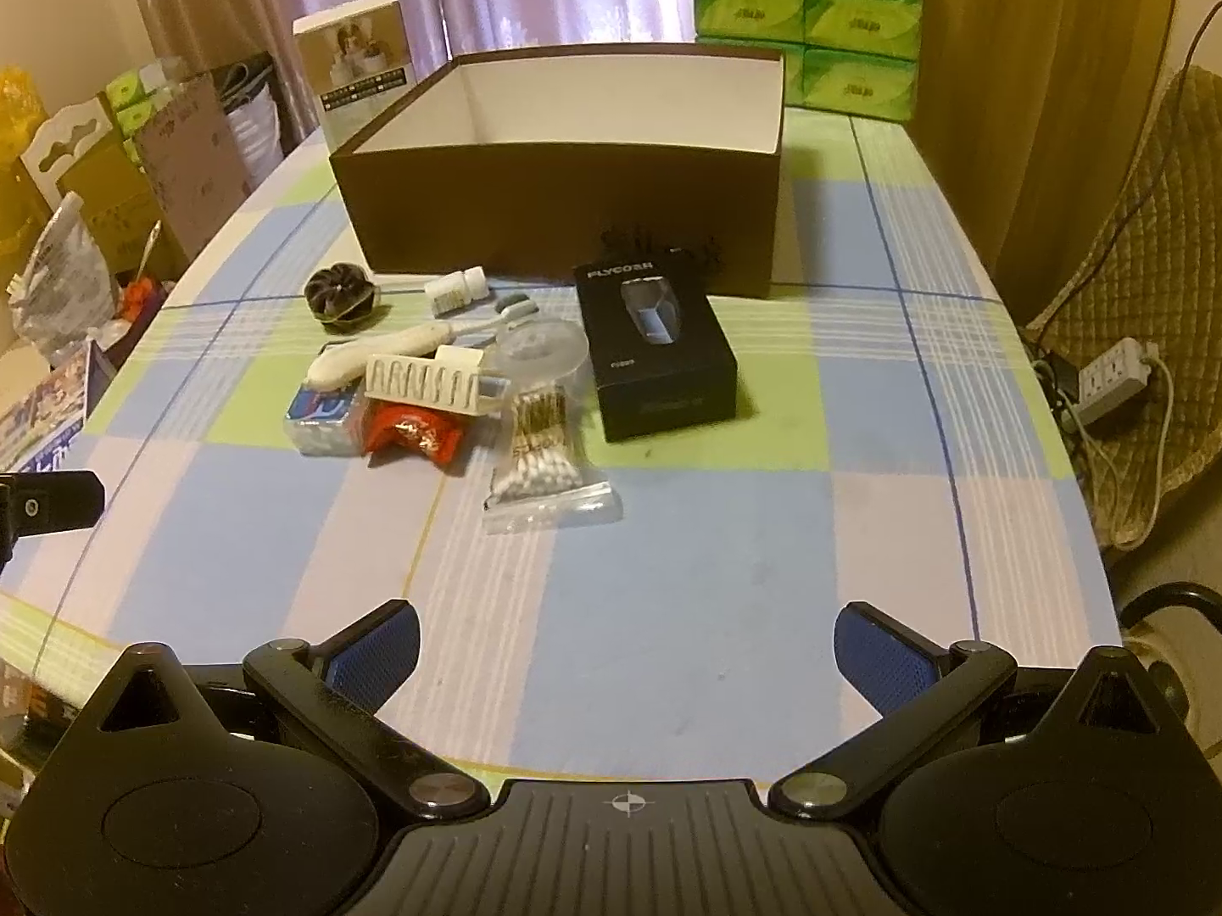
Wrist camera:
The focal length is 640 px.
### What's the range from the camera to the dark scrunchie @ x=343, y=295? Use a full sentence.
In this image, the depth of the dark scrunchie @ x=343, y=295 is roughly 451 mm.

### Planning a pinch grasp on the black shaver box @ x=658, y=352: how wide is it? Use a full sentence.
A gripper closing on the black shaver box @ x=658, y=352 needs an opening of about 79 mm.

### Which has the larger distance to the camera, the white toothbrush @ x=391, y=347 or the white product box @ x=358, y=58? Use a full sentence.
Given the white toothbrush @ x=391, y=347 and the white product box @ x=358, y=58, the farther one from the lens is the white product box.

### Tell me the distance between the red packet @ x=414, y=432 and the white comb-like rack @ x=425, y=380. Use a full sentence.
As the crow flies, the red packet @ x=414, y=432 to the white comb-like rack @ x=425, y=380 is 31 mm.

